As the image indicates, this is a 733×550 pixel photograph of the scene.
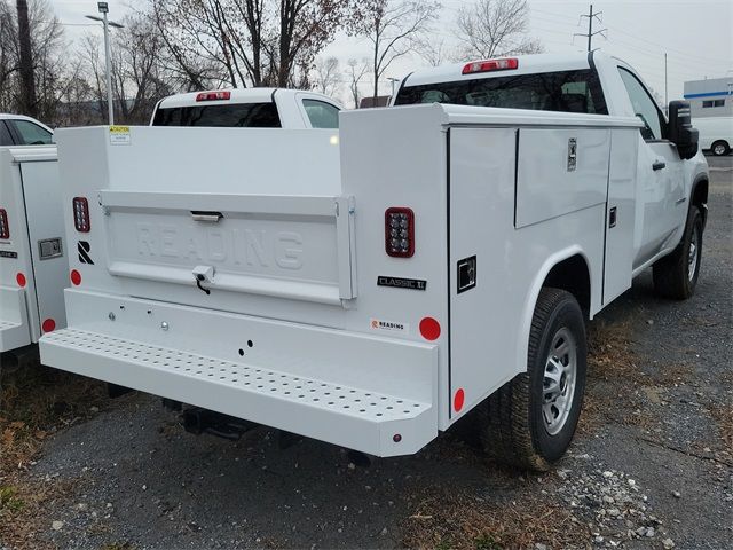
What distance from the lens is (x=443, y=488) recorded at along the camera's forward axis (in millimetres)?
3297

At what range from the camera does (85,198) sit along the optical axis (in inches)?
133

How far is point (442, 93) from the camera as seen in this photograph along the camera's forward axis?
502 centimetres

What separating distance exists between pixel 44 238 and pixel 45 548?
6.02 feet

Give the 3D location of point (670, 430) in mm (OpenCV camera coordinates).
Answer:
(1776, 907, 3947)

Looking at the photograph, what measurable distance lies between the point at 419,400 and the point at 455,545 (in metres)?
0.82

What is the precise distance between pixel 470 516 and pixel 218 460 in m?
1.46

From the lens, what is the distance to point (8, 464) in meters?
3.69

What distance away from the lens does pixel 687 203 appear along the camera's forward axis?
6121mm

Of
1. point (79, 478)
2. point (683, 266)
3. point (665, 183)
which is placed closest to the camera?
point (79, 478)

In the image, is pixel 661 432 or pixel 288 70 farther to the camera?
pixel 288 70

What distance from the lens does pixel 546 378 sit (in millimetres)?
3377

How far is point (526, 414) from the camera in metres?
3.09

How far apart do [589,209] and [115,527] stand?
286 centimetres

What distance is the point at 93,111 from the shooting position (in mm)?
40906

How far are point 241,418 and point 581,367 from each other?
1.90 metres

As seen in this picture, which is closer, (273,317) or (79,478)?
(273,317)

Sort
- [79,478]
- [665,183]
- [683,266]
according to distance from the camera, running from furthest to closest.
[683,266]
[665,183]
[79,478]

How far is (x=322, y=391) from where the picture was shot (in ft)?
8.55

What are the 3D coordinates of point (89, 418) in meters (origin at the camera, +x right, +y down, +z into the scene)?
(-1.76, 0.91, 4.29)

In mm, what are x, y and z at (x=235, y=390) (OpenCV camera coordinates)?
(-515, 452, 2654)

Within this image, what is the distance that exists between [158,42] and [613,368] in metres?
21.6

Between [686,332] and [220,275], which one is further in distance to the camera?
[686,332]
